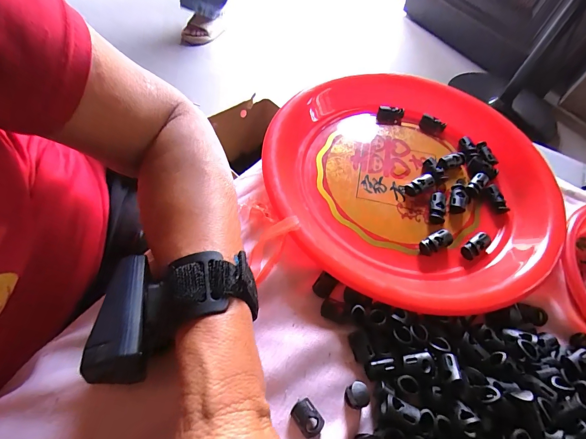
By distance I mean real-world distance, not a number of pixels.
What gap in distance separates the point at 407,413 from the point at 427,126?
0.921ft

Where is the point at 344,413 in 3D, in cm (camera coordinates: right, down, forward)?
(3.2, 12.3, 20.0)

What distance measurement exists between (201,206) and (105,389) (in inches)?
4.85

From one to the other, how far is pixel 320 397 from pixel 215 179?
160 millimetres

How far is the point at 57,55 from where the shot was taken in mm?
166

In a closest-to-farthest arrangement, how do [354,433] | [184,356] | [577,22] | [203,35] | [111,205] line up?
[184,356] < [354,433] < [111,205] < [577,22] < [203,35]

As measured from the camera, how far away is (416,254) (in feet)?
0.86

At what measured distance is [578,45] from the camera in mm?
985

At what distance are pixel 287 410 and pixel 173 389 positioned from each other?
72 mm

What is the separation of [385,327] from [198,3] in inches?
51.55

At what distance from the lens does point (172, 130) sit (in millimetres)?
227

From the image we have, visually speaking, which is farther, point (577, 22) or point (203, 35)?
point (203, 35)

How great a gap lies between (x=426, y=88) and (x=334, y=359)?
287 millimetres

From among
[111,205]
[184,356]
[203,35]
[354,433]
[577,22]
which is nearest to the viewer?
[184,356]

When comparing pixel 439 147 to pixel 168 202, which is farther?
pixel 439 147

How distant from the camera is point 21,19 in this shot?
152 mm

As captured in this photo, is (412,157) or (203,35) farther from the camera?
(203,35)

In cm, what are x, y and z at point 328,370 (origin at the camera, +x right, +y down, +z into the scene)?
(2.4, 10.1, 21.2)

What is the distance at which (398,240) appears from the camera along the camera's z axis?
0.27 m

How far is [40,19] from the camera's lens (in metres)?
0.16

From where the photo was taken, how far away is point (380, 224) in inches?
10.75

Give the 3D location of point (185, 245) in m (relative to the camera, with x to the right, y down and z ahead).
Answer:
(-0.064, 0.016, 0.189)

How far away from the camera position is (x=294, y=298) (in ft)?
0.77
